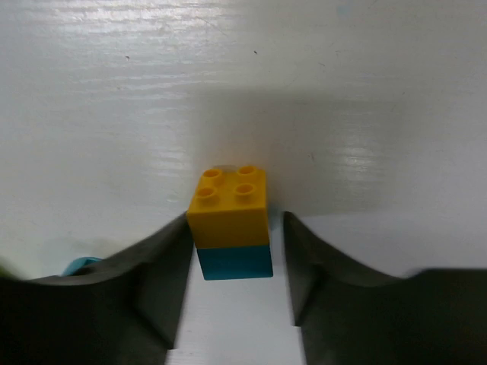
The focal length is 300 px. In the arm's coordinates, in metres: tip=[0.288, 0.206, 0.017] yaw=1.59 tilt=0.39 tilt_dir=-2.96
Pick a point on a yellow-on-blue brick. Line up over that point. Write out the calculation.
Yellow-on-blue brick: at (230, 220)
Spot straight below the gripper: (238, 218)
Error right in the image ≈ 0.000 m
Error up in the image ≈ 0.019 m
Image right, in the arm's axes = (cos(yaw), sin(yaw)) = (cos(1.59), sin(1.59)) = (-0.019, 1.000)
Image up, in the arm's axes = (-sin(yaw), cos(yaw)) = (-1.000, -0.019)
Move = error right × image right + error up × image up = 0.000 × (-0.019, 1.000) + 0.019 × (-1.000, -0.019) = (-0.019, 0.000) m
New position = tip + move = (0.288, 0.206) + (-0.019, 0.000) = (0.269, 0.206) m
Distance to move = √((-0.019)² + 0.000²) = 0.019 m
Already lined up (within 0.02 m)? 0.019 < 0.02, so yes
